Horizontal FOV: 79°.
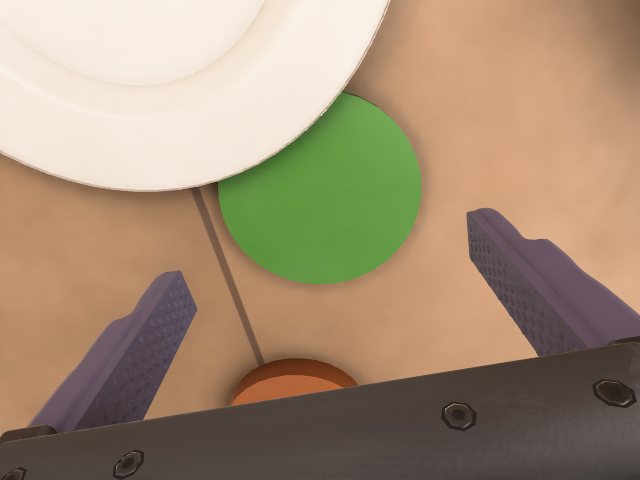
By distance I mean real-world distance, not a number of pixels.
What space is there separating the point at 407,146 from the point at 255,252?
0.090m

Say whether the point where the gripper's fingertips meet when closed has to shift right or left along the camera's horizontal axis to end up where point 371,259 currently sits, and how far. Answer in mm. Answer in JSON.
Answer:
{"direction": "right", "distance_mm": 25}

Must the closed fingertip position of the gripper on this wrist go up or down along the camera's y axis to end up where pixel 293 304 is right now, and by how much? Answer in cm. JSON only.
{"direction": "down", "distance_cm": 2.8}

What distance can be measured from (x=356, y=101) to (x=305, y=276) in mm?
90

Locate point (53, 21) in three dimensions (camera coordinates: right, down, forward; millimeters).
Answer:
(-108, -89, 158)

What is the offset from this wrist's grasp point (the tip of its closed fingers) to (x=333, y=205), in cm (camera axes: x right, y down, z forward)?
(0.5, -2.6, 3.3)

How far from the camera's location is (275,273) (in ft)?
0.665

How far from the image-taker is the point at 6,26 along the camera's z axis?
0.518 feet

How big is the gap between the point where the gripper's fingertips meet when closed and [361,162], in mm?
54

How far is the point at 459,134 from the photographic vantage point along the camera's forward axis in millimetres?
180

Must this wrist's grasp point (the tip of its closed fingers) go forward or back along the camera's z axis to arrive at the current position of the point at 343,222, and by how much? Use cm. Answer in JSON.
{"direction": "forward", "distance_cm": 3.7}

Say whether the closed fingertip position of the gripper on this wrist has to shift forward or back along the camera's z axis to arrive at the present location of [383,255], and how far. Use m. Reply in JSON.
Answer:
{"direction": "forward", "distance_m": 0.045}

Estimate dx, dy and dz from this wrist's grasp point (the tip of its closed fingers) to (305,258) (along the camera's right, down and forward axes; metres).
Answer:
(-0.009, 0.000, 0.046)

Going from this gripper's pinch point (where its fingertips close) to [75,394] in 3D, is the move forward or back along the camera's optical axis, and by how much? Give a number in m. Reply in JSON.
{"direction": "back", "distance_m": 0.055}

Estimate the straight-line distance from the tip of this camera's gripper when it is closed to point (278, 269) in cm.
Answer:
5.4

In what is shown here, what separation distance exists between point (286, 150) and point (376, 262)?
7.2 cm

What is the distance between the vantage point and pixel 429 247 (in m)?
0.205

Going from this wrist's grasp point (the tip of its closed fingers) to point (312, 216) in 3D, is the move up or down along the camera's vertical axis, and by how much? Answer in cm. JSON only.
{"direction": "up", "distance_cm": 2.1}

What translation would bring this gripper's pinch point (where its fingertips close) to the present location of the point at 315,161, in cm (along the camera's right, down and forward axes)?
(-0.3, -4.5, 2.4)

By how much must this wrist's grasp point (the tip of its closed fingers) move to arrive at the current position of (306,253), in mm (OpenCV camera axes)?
(-8, -2, 45)
